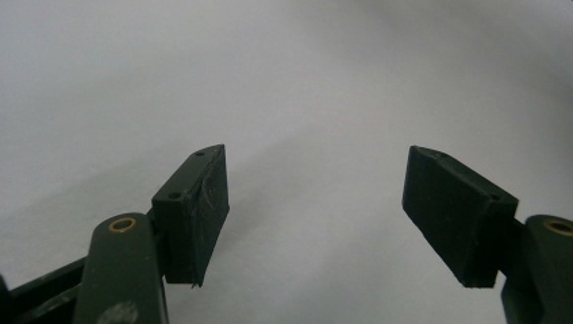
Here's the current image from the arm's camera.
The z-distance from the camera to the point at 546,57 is 309 mm.
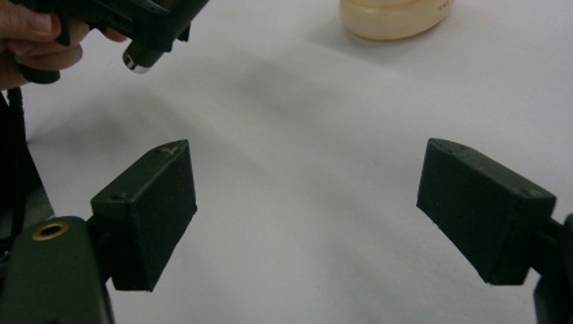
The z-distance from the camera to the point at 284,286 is 159 mm.
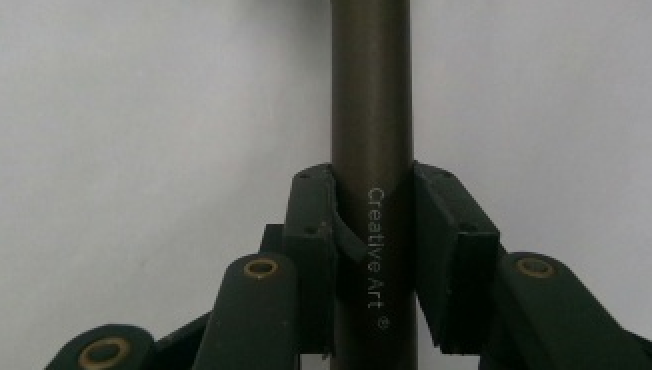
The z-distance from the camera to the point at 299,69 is 132 mm.
